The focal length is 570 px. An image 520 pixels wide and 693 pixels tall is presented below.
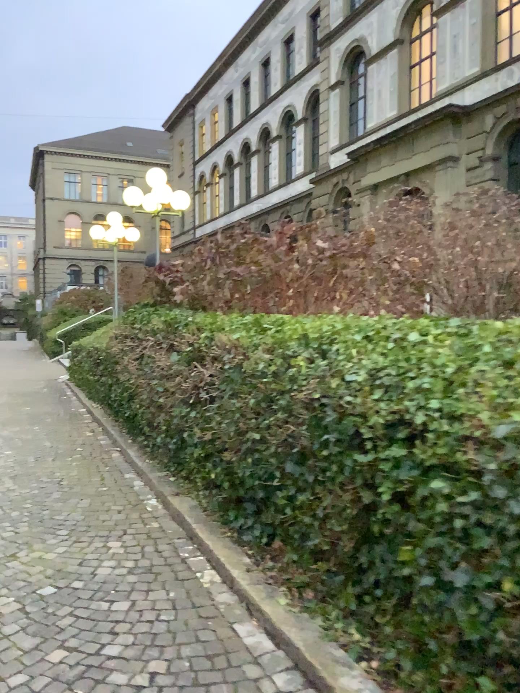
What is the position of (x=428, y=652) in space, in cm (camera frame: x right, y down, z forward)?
(63, 117, 214)

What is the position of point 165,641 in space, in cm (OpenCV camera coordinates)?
(-42, 135, 256)

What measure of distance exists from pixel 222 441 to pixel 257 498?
17.9 inches

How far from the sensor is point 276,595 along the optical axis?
2.82 metres

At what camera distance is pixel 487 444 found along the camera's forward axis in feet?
6.31

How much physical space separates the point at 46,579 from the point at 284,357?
182cm

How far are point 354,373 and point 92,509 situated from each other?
263 cm

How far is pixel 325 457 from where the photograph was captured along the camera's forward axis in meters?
2.71

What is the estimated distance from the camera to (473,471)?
6.32 feet

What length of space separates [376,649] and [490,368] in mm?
1224

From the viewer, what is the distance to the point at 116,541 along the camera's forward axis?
3.71 metres

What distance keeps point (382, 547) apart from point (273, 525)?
1033mm

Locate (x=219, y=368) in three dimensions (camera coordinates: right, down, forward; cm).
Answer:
(-28, 21, 406)

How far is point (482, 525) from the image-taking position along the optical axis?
6.04ft

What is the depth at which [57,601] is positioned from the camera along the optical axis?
9.65ft

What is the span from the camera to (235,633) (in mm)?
2621

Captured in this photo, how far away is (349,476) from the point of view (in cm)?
256

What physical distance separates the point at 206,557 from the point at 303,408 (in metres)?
1.18
